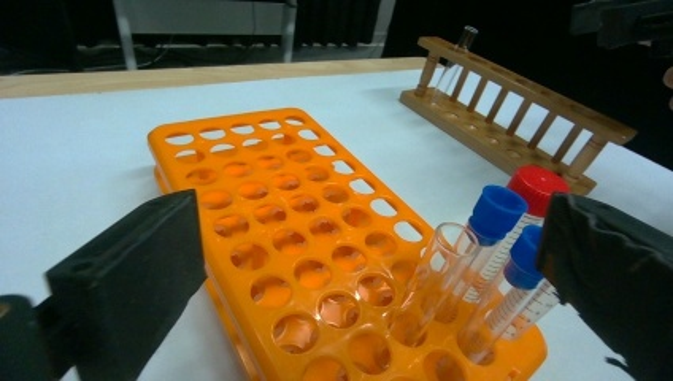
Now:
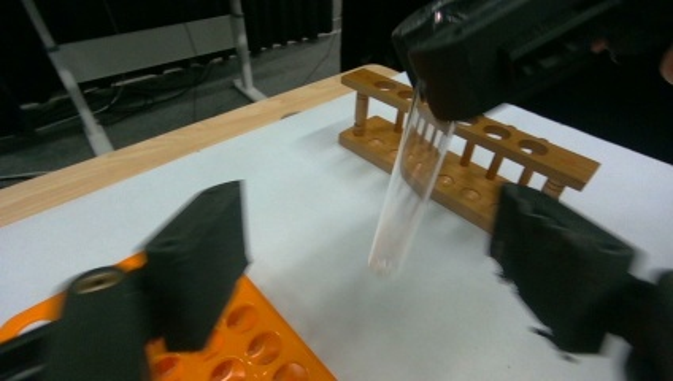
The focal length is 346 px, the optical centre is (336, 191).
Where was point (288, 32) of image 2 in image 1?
[329, 35]
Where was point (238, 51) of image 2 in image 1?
[284, 39]
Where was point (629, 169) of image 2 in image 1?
[649, 173]
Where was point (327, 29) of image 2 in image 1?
[367, 40]
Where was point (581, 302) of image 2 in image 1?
on the gripper
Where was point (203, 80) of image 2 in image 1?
[243, 60]
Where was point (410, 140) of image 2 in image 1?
moved
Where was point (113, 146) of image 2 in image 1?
hidden
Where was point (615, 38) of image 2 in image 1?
on the gripper
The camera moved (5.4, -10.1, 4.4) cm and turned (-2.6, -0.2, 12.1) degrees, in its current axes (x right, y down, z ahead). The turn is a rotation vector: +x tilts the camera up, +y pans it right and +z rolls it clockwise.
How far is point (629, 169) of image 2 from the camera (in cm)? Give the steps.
Match in image 1: (649, 173)
Lens distortion: small
Corrected for the turn = (649, 173) rotated by (2.6, 0.2, -12.1) degrees = (641, 91)
Parallax in y = 91 − 169 = -78 px
Pixels from centre = 91 − 191 = -100 px
Depth = (focal length × move down − pixels from centre × move ahead) / parallax = (346 × (-10.1) − (-100) × 4.4) / (-78) = (-3494.6 − (-440)) / (-78) = -3054.6 / (-78) = 39.2 cm
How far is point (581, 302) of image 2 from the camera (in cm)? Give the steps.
Match in image 1: it moves with the camera, so can't triangulate
Depth by eye ≈ 6.7 cm
